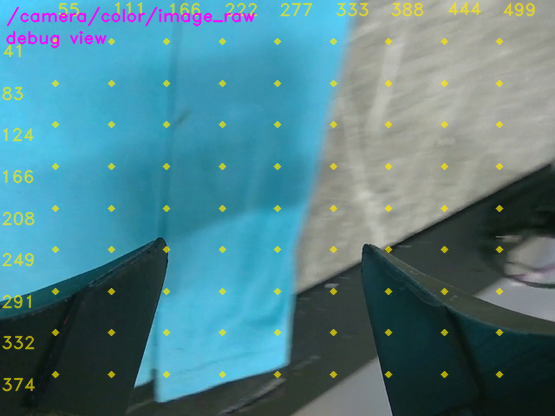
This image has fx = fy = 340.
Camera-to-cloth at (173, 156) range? 0.174 m
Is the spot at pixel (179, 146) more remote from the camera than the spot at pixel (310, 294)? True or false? false
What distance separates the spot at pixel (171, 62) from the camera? 0.161 m
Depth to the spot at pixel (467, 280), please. 0.362 m
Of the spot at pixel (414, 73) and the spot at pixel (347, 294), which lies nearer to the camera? the spot at pixel (414, 73)
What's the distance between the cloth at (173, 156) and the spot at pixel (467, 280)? 0.336 m
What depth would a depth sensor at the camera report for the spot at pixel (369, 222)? 0.265 m
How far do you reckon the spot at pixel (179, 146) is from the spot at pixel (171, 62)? 0.040 m
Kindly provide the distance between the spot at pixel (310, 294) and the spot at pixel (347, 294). 0.038 m
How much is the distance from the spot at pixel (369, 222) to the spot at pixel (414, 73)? 0.111 m
